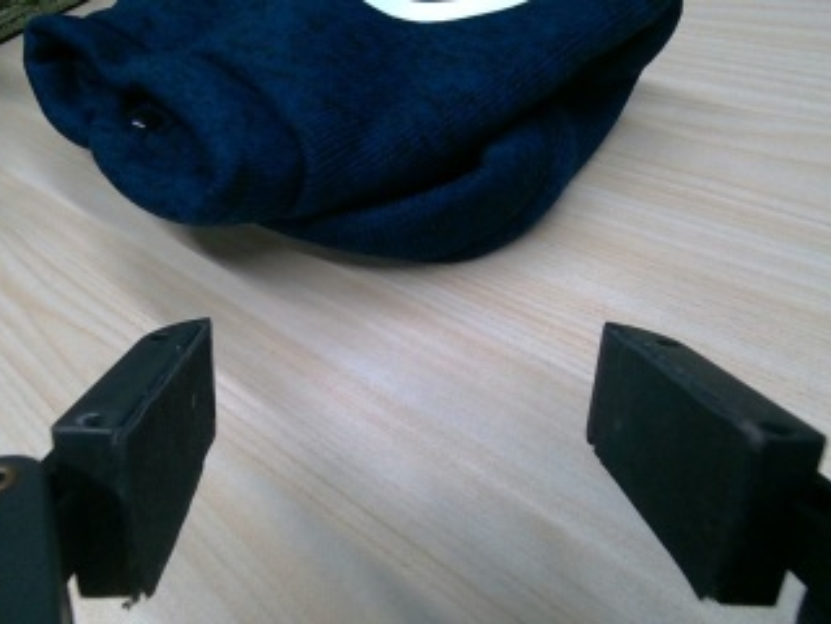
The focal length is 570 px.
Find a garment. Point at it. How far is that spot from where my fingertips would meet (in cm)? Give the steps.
Where the fingertips would meet: pixel (391, 344), depth ≈ 11.2 cm
Garment: pixel (333, 123), depth ≈ 15.2 cm
Ahead = object depth - fingertip depth = 15.2 - 11.2 = 4.0 cm
Right of the fingertips ≈ -1.2 cm
Down from the fingertips ≈ -5.7 cm
Total distance = √(ahead² + right² + down²) = √(4.0² + (-1.2)² + (-5.7)²) = 7.1 cm
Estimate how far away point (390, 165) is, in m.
0.150
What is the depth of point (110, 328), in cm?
17.3
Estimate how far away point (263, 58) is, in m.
0.169
